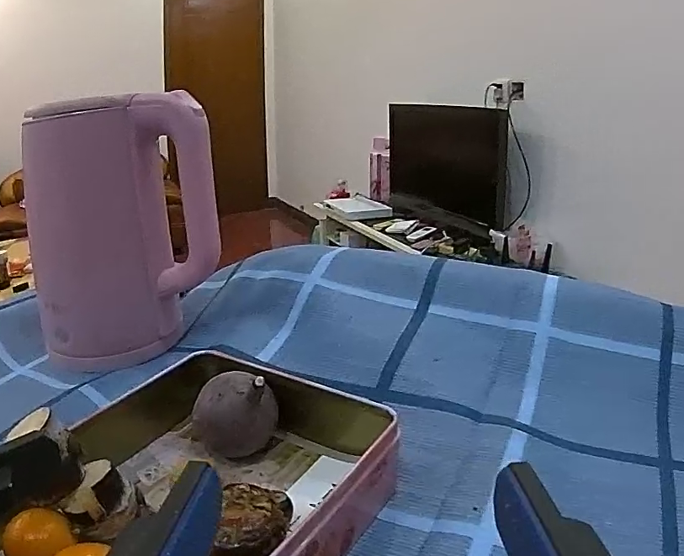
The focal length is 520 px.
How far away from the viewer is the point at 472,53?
1.94 metres

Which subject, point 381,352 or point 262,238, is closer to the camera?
point 381,352

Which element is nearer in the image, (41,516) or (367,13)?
(41,516)

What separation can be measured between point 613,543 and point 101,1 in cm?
466.6

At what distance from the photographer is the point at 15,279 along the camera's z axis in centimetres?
164.8

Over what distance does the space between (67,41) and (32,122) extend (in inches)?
164.61

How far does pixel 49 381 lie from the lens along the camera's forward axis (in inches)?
14.99

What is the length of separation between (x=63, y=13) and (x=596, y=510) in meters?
4.66

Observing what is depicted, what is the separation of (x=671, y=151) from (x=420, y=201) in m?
1.17

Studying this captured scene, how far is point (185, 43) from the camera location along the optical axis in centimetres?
390.3

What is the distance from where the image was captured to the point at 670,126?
1193 millimetres

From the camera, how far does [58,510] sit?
20.6 centimetres

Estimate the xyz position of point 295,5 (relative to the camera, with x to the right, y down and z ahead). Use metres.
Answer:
(-0.365, -2.130, 3.618)

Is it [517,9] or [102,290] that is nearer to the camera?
[102,290]

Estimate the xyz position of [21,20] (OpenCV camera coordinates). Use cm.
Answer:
(-262.0, -220.3, 327.9)

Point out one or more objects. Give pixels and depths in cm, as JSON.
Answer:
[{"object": "purple fruit", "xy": [234, 414], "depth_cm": 27.9}, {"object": "tray", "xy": [340, 498], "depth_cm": 21.1}]

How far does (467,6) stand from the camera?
1900mm

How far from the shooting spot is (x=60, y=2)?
3.38 metres
